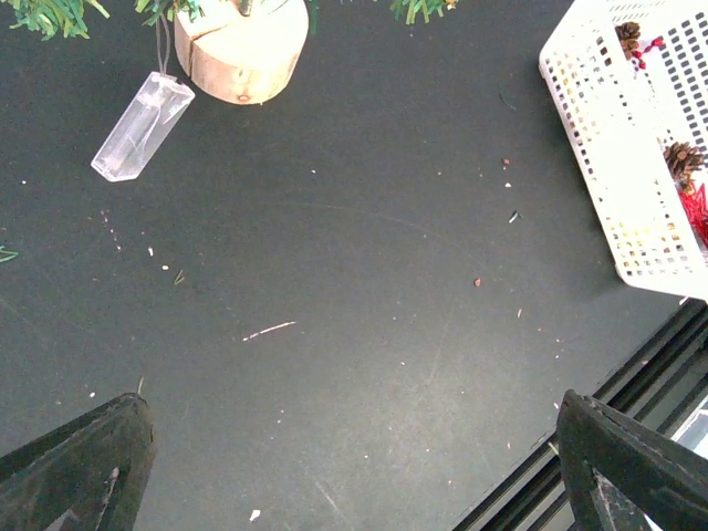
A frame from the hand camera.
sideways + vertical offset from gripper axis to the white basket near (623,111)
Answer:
Roughly 23 centimeters to the right and 3 centimeters up.
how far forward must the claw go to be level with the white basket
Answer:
About 34 centimeters, forward only.
